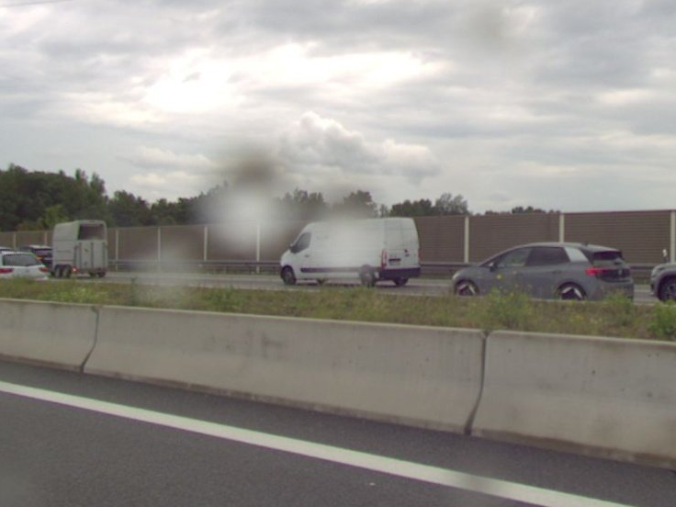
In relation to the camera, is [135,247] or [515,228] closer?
[515,228]

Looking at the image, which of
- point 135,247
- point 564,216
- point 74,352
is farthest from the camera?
point 135,247

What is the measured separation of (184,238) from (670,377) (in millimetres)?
52945

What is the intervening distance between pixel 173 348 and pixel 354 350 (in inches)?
112

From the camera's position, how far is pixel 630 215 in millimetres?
36229

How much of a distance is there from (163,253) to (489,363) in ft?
176

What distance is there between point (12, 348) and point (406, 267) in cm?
2015

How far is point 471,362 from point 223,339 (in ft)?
10.7

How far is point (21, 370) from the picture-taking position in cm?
1228

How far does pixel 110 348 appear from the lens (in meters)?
11.2

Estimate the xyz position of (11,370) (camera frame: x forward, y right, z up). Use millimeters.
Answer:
(12286, -4203, -1471)

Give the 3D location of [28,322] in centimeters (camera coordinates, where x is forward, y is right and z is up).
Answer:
(1286, -417, -91)

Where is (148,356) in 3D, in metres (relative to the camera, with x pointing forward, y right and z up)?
(10.59, -2.12, -1.14)

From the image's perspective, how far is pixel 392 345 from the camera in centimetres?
798

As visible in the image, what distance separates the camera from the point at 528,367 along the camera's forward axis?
6.92m

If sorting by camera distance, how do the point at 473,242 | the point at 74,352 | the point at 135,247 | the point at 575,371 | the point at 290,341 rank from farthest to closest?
1. the point at 135,247
2. the point at 473,242
3. the point at 74,352
4. the point at 290,341
5. the point at 575,371

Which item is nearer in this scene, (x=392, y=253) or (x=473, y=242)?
(x=392, y=253)

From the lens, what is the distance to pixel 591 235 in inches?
1475

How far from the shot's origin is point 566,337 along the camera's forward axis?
7106 millimetres

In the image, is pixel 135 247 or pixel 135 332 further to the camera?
pixel 135 247

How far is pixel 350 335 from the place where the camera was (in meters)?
8.35

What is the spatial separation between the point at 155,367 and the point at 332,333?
9.16 ft

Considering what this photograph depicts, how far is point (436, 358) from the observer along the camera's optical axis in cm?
762
